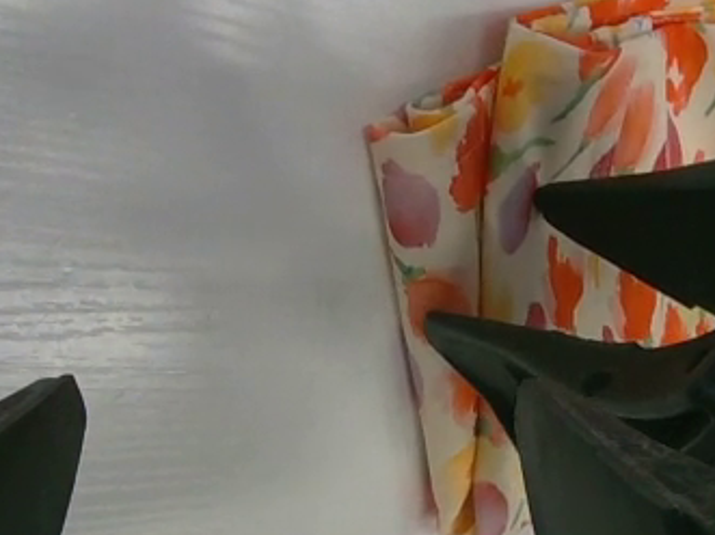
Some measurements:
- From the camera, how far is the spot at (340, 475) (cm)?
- roughly 27.7 cm
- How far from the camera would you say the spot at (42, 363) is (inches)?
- roughly 7.7 in
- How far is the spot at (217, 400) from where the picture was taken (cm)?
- roughly 23.5 cm
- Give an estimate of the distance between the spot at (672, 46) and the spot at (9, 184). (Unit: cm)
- roughly 23.9 cm
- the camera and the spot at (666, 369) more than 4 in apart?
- yes
